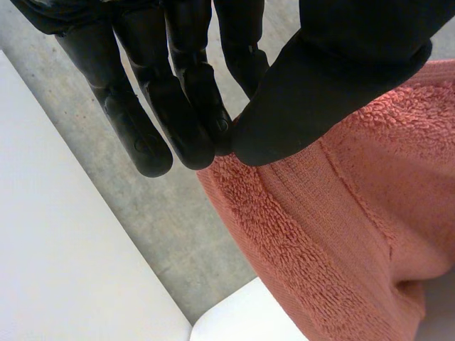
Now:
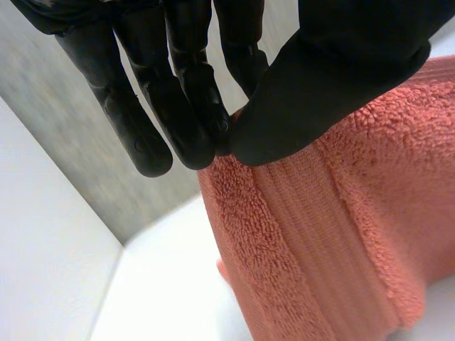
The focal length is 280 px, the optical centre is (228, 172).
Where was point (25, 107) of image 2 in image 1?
[107, 185]
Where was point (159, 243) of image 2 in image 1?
[232, 326]
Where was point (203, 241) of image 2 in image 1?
[285, 331]
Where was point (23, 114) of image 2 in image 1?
[106, 192]
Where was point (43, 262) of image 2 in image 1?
out of view
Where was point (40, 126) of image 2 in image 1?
[119, 202]
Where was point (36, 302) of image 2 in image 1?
out of view
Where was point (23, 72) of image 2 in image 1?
[108, 154]
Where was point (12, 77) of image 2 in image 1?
[99, 159]
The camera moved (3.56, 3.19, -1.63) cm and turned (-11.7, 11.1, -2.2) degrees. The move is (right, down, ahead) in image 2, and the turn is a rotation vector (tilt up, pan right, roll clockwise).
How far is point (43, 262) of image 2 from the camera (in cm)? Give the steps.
Match in image 1: out of view, so can't triangulate
Depth ~ 43.8 cm
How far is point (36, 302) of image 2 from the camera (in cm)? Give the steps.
Match in image 1: out of view, so can't triangulate
Depth ~ 38.7 cm
